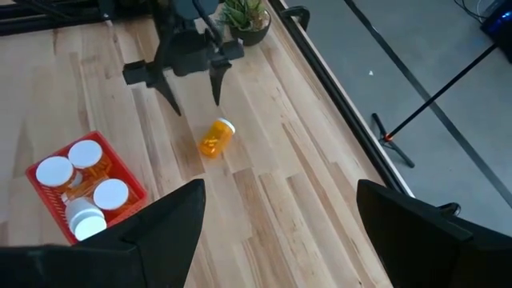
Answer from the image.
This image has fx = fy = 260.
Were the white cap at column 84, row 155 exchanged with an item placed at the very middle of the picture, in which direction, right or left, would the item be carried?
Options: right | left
left
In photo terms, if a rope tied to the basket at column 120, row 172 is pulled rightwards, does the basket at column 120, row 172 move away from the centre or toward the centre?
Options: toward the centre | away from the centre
toward the centre
